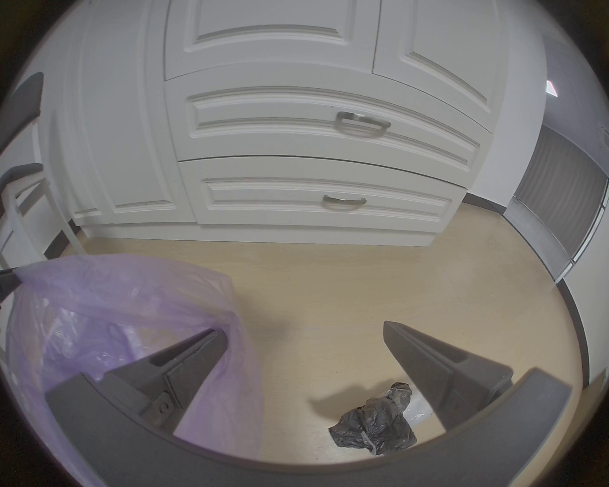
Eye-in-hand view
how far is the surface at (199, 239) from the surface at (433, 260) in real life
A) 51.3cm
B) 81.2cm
B) 81.2cm
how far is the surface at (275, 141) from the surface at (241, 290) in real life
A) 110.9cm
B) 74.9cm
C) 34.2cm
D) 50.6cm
C) 34.2cm
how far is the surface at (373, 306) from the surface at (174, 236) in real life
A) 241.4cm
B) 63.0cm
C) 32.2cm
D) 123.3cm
B) 63.0cm
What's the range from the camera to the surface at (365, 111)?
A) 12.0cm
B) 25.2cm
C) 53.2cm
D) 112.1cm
B) 25.2cm
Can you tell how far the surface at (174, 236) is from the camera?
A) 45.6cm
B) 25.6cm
A) 45.6cm
